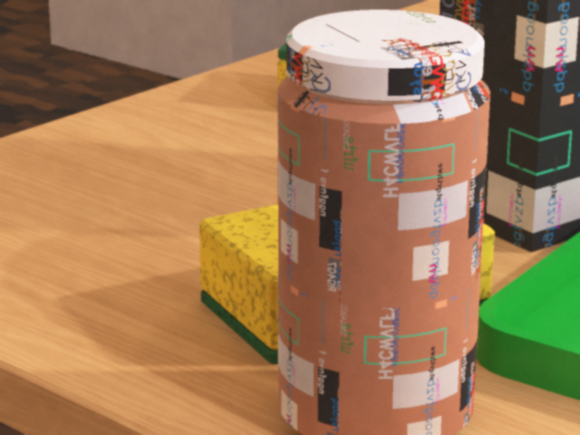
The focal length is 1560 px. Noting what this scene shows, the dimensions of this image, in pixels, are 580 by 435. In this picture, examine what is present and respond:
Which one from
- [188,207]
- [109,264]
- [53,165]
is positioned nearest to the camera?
[109,264]

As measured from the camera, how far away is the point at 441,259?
0.533 m

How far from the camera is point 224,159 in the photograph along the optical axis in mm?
852

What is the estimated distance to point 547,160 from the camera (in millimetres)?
721

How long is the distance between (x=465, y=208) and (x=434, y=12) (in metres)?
0.630

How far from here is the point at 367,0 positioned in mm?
4036

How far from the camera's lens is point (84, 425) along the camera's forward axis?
1.985ft

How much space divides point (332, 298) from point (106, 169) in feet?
1.066

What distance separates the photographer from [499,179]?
74.0cm

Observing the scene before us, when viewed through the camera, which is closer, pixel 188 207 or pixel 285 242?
pixel 285 242

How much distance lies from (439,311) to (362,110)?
7.9 cm

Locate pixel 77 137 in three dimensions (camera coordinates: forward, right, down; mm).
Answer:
(886, -121, -46)

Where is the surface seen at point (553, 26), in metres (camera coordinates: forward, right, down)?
(0.695, 0.117, -0.085)

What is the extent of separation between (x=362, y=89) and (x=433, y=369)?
107mm

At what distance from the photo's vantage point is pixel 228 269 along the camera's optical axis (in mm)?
649

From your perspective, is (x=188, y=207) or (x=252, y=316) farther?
(x=188, y=207)

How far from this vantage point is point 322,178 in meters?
0.523

